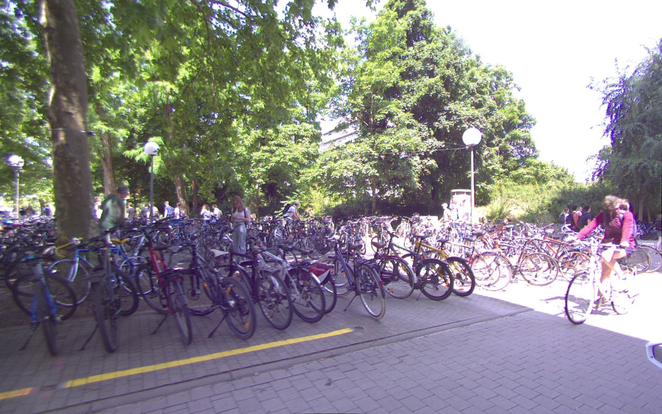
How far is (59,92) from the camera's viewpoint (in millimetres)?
5001

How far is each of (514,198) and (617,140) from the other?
6.73 metres

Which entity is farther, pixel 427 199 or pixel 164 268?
pixel 427 199

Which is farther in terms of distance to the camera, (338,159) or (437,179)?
(437,179)

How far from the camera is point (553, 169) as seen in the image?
36.2m

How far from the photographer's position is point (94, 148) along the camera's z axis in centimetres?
2266

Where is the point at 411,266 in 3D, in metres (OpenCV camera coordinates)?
(1.27, 0.89, 5.51)

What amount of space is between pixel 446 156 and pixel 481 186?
3427mm

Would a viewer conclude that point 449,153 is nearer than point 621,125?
No

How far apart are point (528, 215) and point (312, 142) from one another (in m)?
18.3

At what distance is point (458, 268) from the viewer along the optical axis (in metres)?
6.72

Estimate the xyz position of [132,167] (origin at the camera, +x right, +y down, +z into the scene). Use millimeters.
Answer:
(-16312, -3315, 27605)

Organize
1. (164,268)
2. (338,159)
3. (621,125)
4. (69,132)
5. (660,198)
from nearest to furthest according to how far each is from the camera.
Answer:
(69,132) → (164,268) → (338,159) → (621,125) → (660,198)

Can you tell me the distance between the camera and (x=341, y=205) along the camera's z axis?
25363 mm

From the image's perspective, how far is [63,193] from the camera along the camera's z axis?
5.06 metres

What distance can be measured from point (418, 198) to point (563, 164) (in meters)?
21.7

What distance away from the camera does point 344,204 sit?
25.5 meters

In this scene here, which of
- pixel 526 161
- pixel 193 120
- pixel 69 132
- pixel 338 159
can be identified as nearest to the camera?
pixel 69 132

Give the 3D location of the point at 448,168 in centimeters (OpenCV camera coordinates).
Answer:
(763, -259, 2249)

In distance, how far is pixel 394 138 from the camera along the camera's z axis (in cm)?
1670

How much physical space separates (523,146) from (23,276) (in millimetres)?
37922

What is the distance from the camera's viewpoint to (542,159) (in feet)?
121

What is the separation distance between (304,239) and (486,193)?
21484mm
